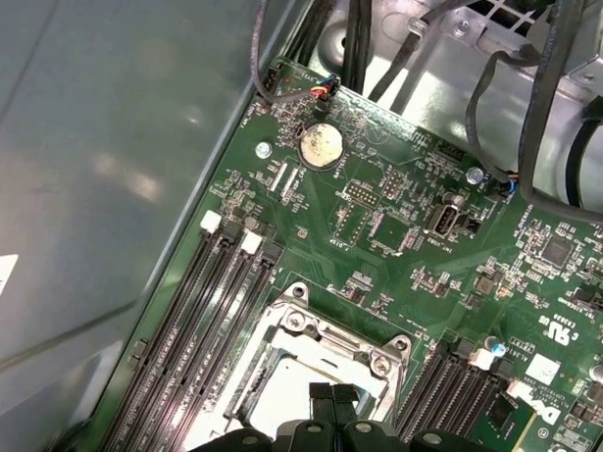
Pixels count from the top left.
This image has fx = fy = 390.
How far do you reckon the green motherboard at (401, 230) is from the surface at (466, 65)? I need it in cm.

9.2 centimetres

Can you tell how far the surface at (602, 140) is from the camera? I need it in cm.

19.3 centimetres

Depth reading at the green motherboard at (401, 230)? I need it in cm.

18.6 centimetres

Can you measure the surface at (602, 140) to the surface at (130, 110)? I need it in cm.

21.6 centimetres

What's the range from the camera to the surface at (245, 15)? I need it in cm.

14.1 centimetres

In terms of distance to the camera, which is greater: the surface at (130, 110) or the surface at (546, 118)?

The surface at (546, 118)

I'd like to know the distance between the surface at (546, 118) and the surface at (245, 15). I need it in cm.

10.9 centimetres

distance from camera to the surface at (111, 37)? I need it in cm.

8.2 centimetres

